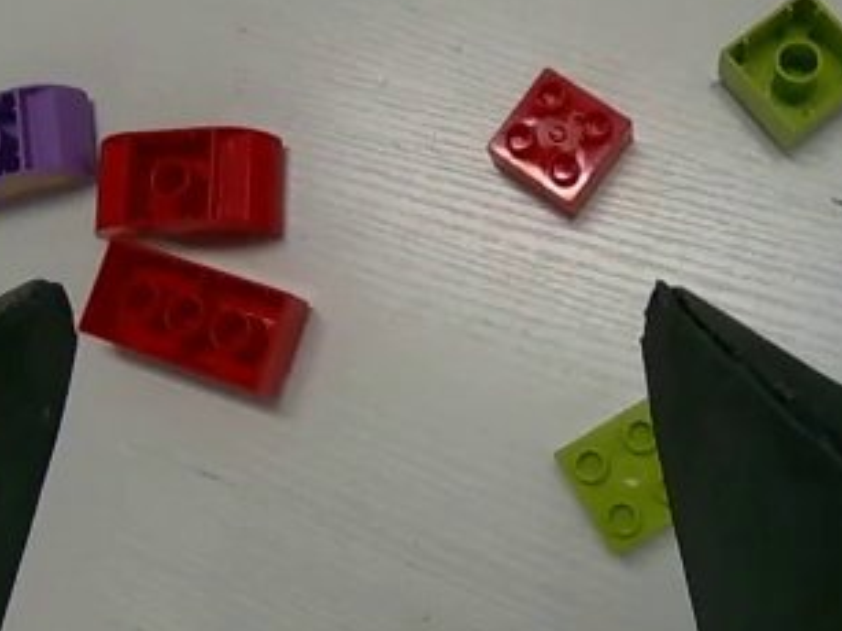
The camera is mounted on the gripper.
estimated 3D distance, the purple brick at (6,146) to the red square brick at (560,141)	186 millimetres
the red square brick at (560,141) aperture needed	33 millimetres
